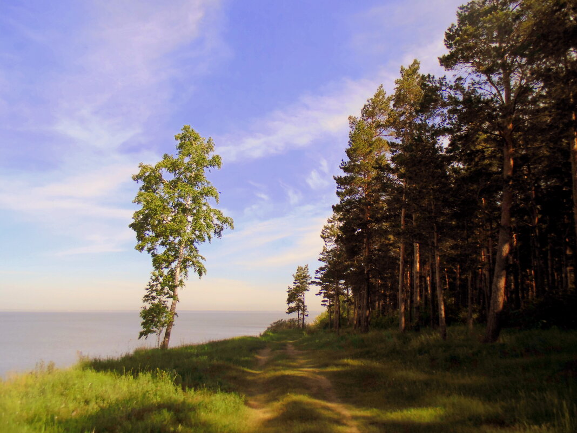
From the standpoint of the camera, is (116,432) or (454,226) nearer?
(116,432)

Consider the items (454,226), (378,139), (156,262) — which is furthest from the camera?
(378,139)

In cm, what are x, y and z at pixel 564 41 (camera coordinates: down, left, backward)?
(-524, -827, -935)

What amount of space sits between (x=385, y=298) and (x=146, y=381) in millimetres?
37862

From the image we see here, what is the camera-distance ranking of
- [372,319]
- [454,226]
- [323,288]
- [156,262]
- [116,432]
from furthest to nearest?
[323,288] > [372,319] > [156,262] > [454,226] > [116,432]

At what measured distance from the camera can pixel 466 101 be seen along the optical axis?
12.9 m

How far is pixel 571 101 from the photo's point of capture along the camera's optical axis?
966 centimetres

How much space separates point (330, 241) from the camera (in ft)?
151

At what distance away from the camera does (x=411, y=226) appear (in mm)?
18094

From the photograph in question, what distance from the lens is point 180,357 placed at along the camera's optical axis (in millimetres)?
14703

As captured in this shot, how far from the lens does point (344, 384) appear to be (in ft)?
37.6

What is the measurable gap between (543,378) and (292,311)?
6180cm

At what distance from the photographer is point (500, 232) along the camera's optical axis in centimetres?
1289

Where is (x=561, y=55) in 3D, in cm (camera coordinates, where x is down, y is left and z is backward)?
(-513, -873, -999)

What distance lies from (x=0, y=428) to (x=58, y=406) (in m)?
1.57

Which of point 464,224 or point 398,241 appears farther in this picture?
point 398,241

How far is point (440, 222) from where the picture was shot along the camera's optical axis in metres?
16.9

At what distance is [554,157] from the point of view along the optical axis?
14414 mm

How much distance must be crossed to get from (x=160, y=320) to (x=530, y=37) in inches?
883

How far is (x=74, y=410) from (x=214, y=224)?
16556mm

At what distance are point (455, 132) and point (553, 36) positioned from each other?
15.4 ft

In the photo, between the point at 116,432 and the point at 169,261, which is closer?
the point at 116,432

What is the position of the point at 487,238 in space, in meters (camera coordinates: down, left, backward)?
(1.52, -13.94, -21.95)
